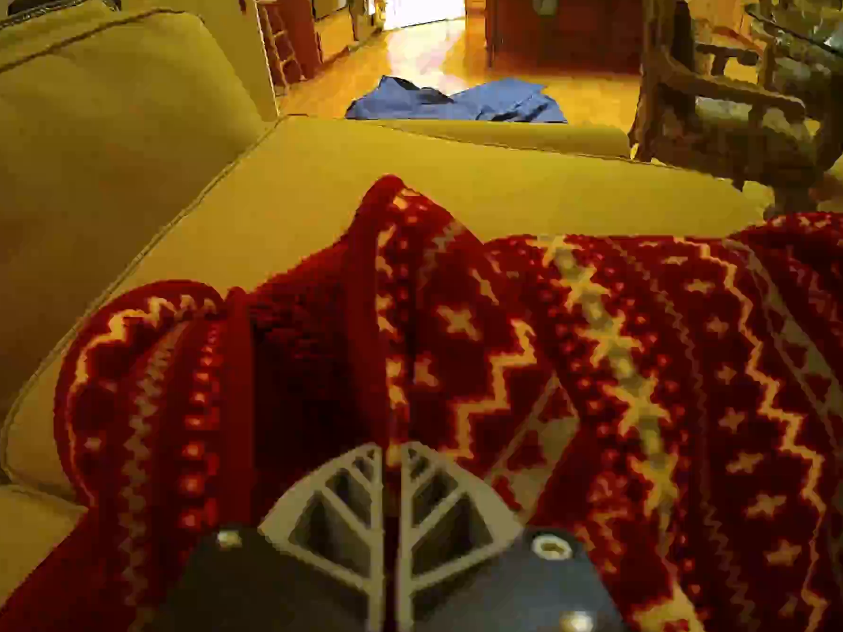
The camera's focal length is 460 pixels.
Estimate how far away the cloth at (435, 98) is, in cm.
268.8
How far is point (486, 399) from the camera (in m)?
0.136
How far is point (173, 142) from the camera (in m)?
0.508
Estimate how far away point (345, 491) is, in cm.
9.9
